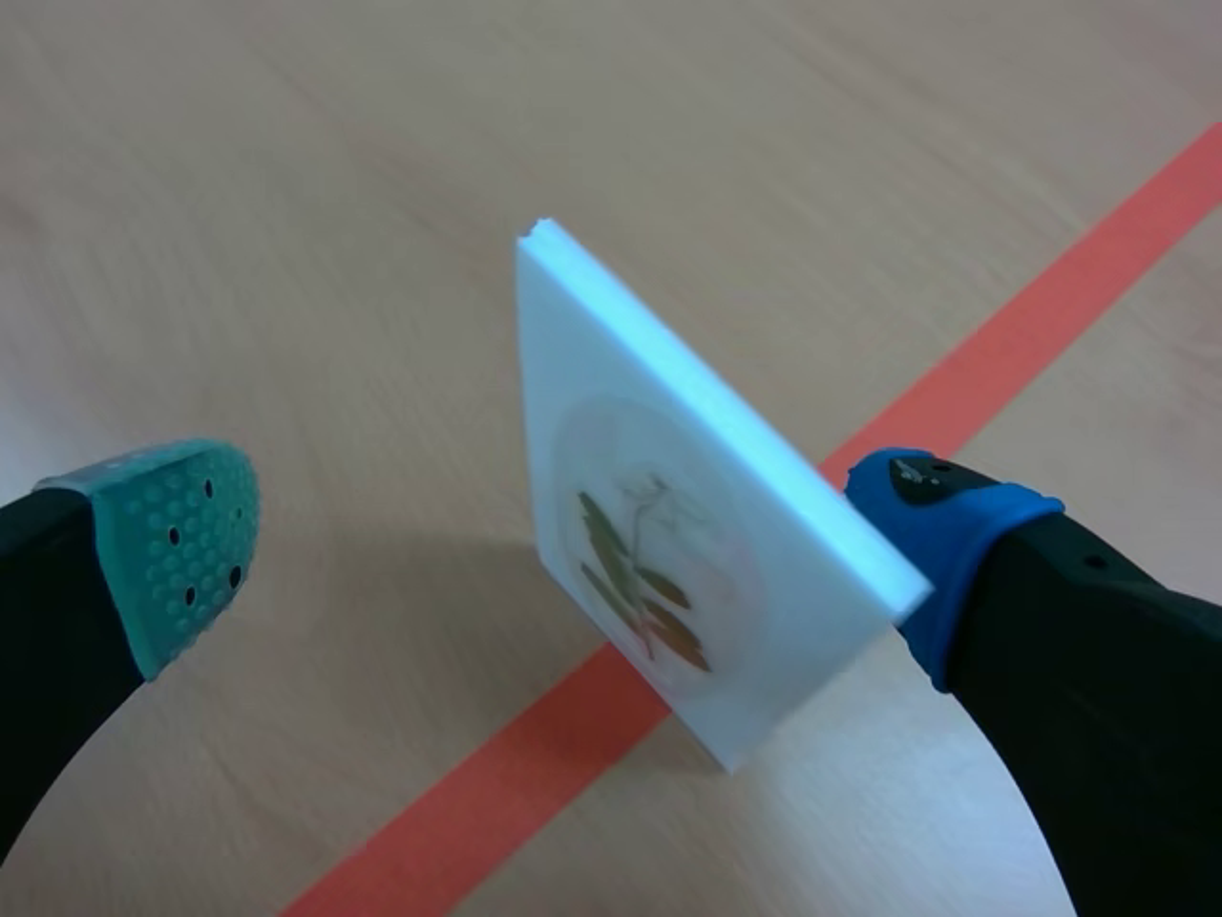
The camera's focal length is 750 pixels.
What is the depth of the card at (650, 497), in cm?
9.5
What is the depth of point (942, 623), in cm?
9.5
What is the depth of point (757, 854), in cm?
14.2
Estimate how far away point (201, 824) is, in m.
0.142
